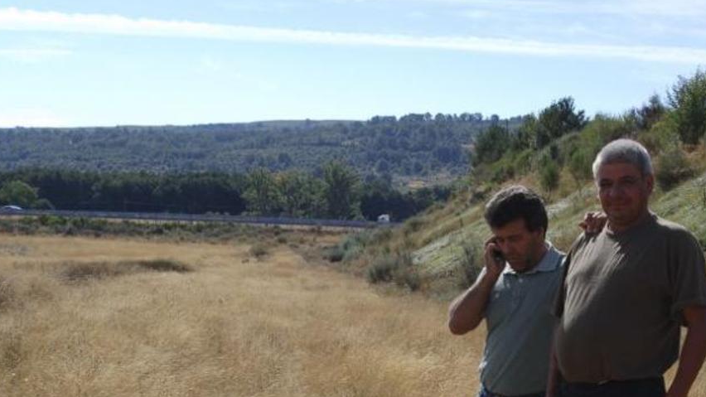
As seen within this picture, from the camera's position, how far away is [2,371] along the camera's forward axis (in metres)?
8.08

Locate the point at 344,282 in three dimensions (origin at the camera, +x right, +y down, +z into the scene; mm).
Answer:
(-237, 2278, 24574)

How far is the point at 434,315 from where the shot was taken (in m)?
13.8

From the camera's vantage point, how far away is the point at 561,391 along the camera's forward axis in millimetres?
3692

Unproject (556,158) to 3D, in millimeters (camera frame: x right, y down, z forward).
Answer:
(6271, -1226, 27846)

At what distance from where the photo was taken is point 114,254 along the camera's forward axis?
3834cm

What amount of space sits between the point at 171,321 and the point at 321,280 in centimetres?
1356

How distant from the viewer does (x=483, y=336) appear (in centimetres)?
1099

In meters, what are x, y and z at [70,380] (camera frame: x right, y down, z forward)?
(-2.31, 1.48, 7.36)

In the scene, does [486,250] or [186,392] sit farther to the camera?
[186,392]

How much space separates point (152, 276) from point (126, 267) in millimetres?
4677

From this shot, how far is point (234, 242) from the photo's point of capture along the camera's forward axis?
6215 centimetres

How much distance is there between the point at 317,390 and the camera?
7962 millimetres

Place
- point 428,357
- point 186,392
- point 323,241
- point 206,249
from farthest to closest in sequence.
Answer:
point 323,241 > point 206,249 > point 428,357 > point 186,392

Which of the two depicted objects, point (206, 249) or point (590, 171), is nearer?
point (590, 171)

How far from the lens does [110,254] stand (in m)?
37.2

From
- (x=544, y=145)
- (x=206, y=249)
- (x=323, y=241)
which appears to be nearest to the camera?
(x=544, y=145)

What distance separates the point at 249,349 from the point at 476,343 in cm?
263

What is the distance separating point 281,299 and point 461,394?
33.6ft

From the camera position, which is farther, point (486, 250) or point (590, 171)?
point (590, 171)

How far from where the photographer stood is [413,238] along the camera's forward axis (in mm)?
31497

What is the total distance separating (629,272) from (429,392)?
439 centimetres

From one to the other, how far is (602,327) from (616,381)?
0.23 meters
